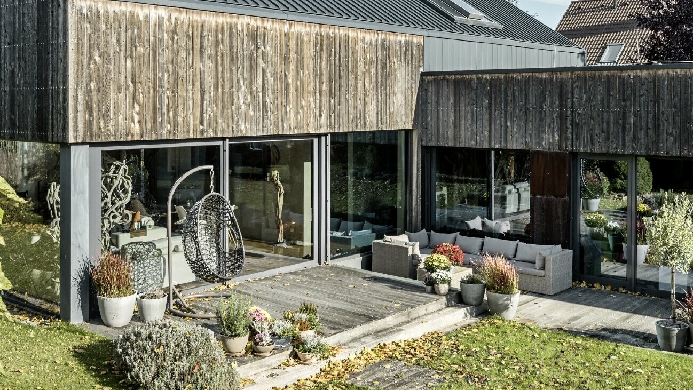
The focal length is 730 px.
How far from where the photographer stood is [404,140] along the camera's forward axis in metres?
14.6

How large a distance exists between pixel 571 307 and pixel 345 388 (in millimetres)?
5043

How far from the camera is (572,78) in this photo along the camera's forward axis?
12.7m

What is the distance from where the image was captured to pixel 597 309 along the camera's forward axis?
11.6 meters

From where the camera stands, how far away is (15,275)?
11064mm

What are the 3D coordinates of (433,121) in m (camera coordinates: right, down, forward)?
(1.71, -1.45, 14.47)

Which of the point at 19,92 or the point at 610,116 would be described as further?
the point at 610,116

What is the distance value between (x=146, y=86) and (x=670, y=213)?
7.94 meters

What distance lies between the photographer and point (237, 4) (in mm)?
11255

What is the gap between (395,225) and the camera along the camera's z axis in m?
14.7

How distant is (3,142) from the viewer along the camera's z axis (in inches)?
428

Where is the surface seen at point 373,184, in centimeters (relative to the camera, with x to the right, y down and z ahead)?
(51, -20, 1410)

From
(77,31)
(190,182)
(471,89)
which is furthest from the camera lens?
(471,89)

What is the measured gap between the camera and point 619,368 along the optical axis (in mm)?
8998

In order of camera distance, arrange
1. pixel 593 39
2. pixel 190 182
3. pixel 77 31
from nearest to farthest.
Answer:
pixel 77 31, pixel 190 182, pixel 593 39

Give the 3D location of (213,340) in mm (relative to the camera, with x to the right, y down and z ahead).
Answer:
(-1414, 1534, 7851)

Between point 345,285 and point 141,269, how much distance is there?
3.29 m

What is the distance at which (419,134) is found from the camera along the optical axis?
14.7 m

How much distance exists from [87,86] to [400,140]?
6.76m

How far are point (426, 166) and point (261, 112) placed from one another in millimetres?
4306

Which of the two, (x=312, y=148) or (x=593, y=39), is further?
(x=593, y=39)

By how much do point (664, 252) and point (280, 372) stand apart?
5.55 meters
